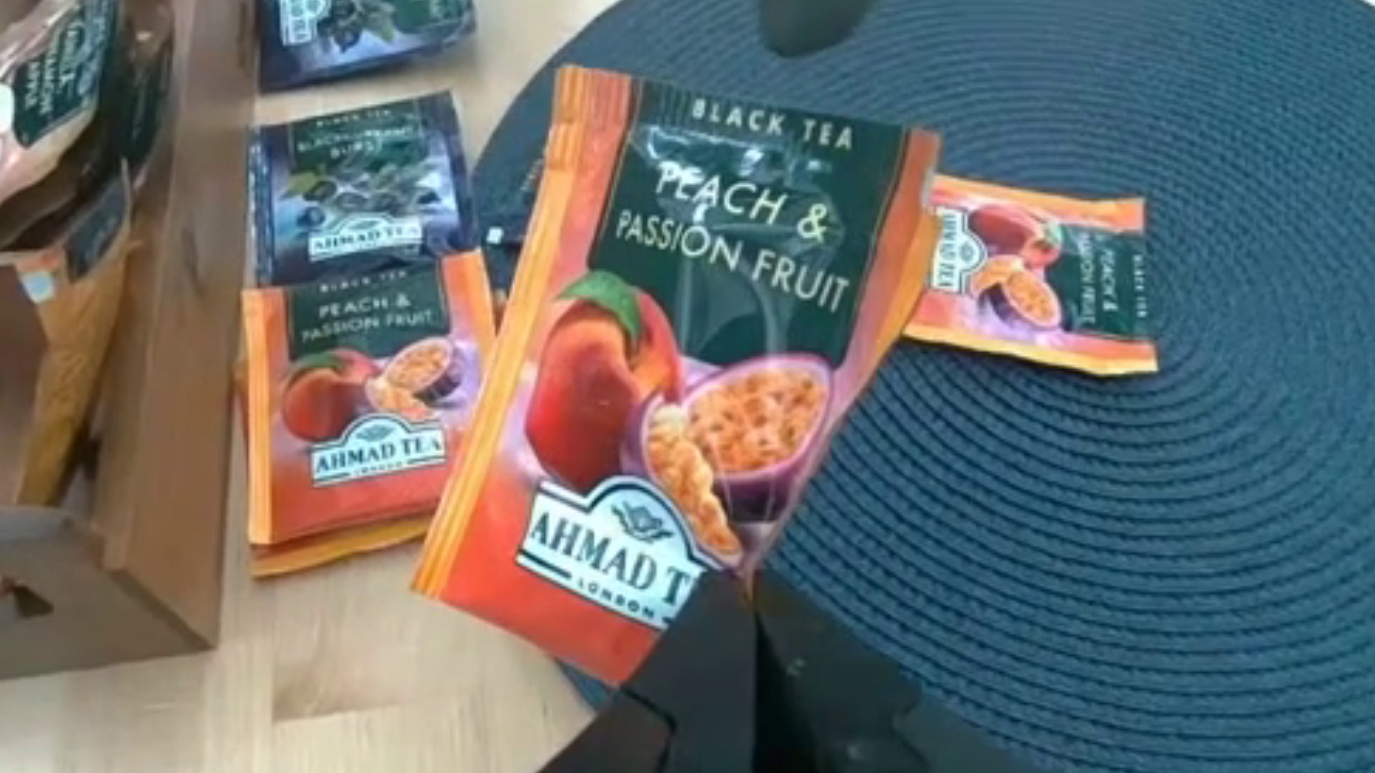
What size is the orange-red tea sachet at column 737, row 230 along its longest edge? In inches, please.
2.9 in

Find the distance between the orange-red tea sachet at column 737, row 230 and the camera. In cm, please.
11.0 cm

